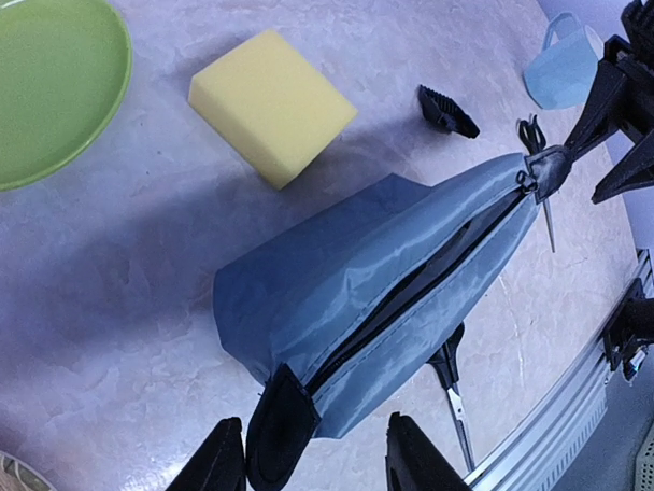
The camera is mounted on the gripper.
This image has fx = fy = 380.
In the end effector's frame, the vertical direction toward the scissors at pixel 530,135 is up.
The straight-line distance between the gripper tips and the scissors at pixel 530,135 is 41.6 centimeters.
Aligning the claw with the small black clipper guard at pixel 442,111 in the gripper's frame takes 11.6 centimeters right and 5.9 centimeters up.
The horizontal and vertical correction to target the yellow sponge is 2.3 centimeters left and 6.8 centimeters up.
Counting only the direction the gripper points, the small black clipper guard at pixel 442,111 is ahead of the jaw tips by 26.4 centimeters.
